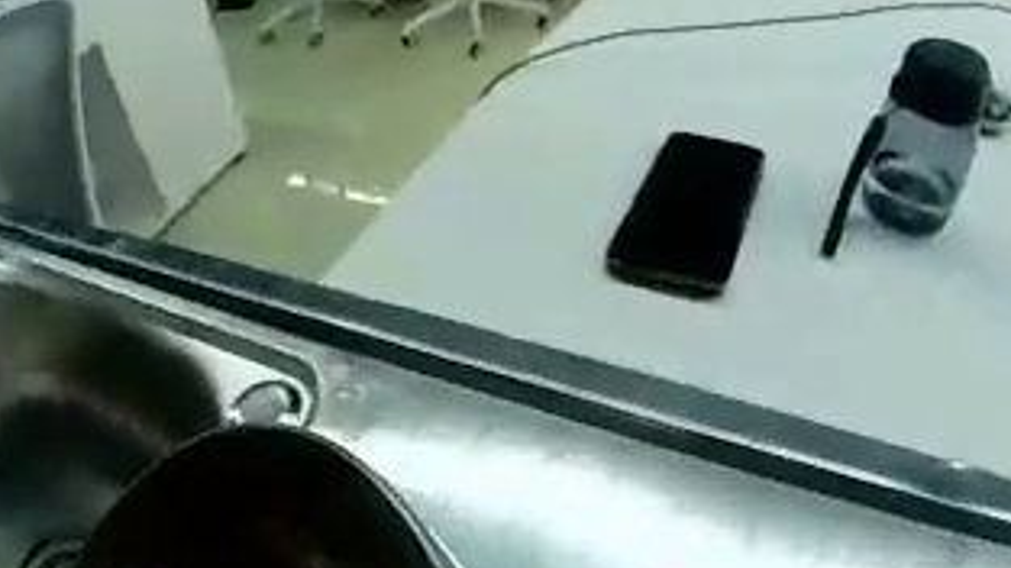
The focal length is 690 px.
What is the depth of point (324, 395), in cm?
30.6
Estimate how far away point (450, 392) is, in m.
0.30
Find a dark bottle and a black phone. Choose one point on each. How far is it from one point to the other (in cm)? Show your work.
Dark bottle: pixel (918, 130), depth ≈ 37.8 cm
Black phone: pixel (683, 211), depth ≈ 43.4 cm
Offset in the image plane ≈ 15.8 cm
Depth offset = 43.4 - 37.8 = 5.6 cm
Total distance = sqrt(offset in the image plane^2 + depth offset^2) = sqrt(15.8^2 + 5.6^2) = 16.8 cm
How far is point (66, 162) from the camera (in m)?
0.65
